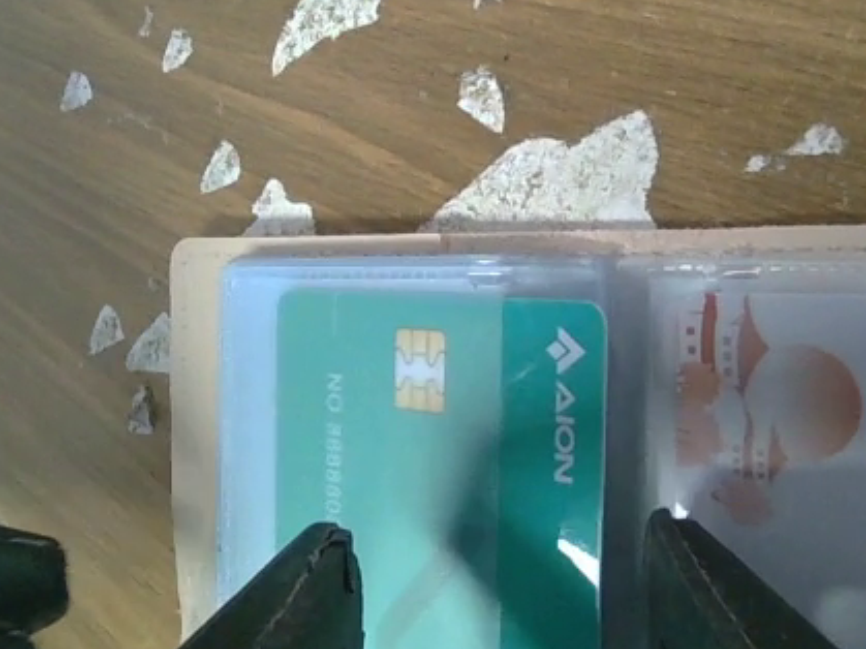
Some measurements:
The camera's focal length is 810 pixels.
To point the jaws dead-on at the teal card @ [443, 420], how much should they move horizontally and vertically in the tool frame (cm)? Left: 0.8 centimetres / up: 1.0 centimetres
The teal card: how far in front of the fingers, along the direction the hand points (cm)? ~1.6 centimetres
